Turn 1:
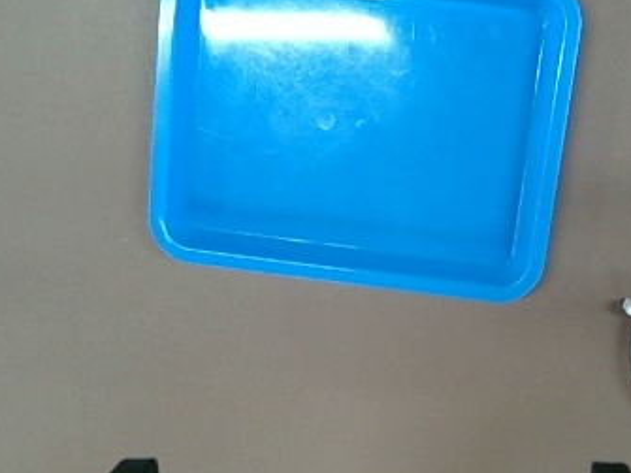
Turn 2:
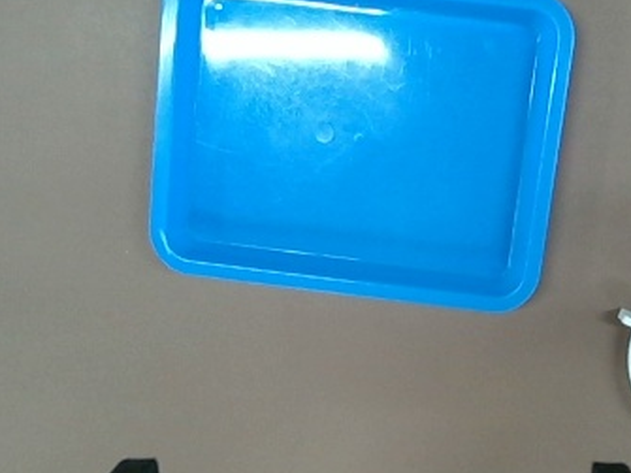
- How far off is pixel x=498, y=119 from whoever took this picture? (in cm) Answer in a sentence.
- Pixel x=498, y=119 appears at a camera distance of 60.3 centimeters.
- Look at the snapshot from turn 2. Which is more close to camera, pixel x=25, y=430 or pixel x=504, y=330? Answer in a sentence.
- In the depth comparison of pixel x=25, y=430 and pixel x=504, y=330, the closer one is pixel x=504, y=330.
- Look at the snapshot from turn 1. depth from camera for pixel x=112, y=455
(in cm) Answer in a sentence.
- The range from the camera to pixel x=112, y=455 is 71.9 centimeters.
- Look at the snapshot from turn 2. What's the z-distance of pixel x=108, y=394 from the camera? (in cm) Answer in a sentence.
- Looking through the camera, pixel x=108, y=394 is about 71.0 centimeters away.
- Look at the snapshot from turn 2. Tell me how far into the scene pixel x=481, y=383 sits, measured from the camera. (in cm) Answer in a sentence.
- Looking through the camera, pixel x=481, y=383 is about 64.6 centimeters away.
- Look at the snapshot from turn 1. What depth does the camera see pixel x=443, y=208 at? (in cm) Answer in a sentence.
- Looking through the camera, pixel x=443, y=208 is about 61.7 centimeters away.
